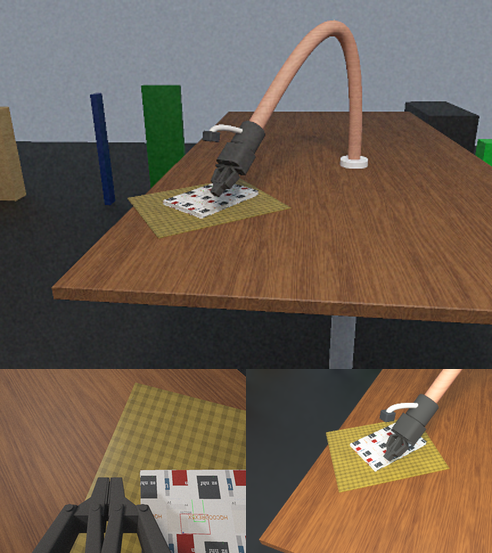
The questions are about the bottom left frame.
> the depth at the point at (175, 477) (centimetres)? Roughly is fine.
16
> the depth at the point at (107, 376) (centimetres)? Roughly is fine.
22
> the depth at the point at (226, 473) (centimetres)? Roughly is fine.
16
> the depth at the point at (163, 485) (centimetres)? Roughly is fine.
16
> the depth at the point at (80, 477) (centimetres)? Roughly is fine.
19
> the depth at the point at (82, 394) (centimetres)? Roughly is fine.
22
